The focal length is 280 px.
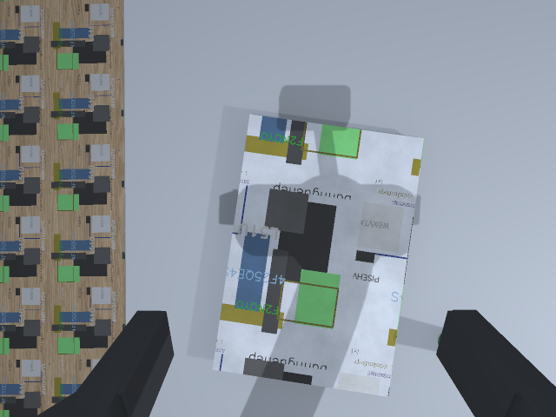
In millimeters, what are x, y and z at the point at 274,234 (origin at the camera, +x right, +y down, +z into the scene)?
(-3, 24, 271)

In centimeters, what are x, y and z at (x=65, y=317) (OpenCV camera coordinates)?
(-73.2, 37.6, 97.5)

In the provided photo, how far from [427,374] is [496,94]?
0.960 feet

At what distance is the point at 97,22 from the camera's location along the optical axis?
98.6 cm

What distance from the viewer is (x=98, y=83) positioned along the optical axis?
0.98m

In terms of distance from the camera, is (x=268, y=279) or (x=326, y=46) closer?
(x=268, y=279)

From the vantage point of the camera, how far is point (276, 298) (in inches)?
10.62

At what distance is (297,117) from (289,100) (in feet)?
0.07

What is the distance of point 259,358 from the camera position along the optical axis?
0.27 meters

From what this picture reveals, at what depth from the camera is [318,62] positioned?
0.29 m

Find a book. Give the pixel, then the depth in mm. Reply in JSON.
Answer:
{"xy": [319, 254], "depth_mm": 270}

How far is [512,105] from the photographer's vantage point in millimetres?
287

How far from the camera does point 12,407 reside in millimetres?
974

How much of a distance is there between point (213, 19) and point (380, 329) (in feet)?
1.16

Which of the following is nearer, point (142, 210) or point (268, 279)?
point (268, 279)

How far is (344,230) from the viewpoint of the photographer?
0.27 m

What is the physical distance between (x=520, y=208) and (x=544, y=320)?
0.12 m
